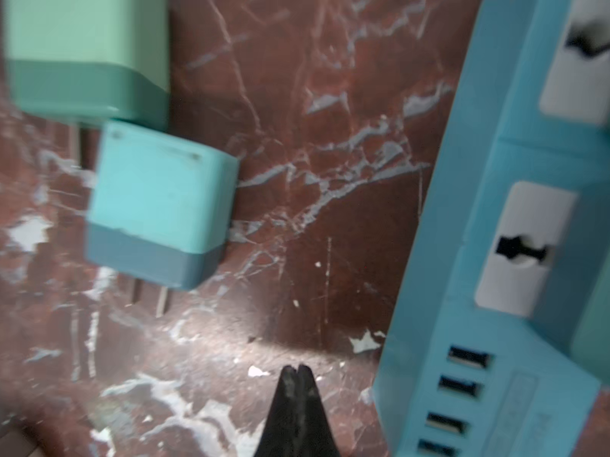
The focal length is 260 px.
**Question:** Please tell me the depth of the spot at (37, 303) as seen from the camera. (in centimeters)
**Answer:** About 11.6 cm.

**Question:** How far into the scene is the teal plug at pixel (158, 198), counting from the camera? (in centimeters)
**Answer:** 8.0 cm or so.

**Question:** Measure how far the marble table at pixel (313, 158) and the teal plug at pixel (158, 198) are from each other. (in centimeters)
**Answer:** roughly 5.7 cm

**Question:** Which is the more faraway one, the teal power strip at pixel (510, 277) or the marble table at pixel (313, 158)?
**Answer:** That would be the marble table.

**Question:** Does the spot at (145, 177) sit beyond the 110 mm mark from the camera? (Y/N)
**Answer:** N

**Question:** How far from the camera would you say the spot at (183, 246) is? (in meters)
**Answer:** Roughly 0.081 m.

